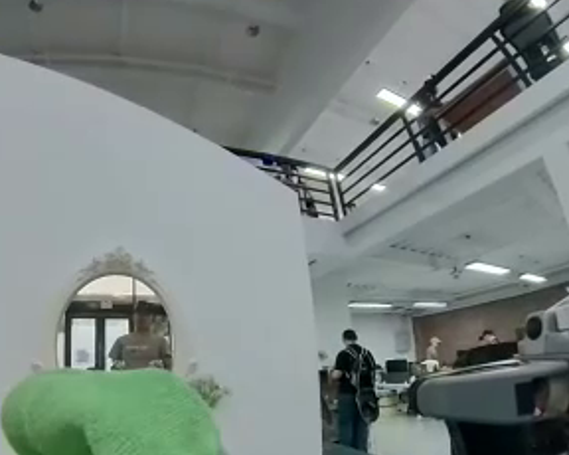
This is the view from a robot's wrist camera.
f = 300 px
Is the surface at x=131, y=113 more than 3 meters from where the picture was taken? Return a boolean.

false

How far away does the surface at x=427, y=95 sit from the point where this was shot? Use meters.

3.62

What's the depth of the surface at x=325, y=214 in this frame? Use meters.

4.44

Give the depth of the surface at x=117, y=432 relative to the camera. Use meters.

0.06

For this image, determine the depth of the surface at x=297, y=42. Use meters.

5.13

How far away does the surface at x=22, y=84 sit from the point where this was shot? Use meters.

1.26

How long would a straight line from the surface at x=325, y=214 to the surface at x=427, y=95 be? Use meters.

1.98

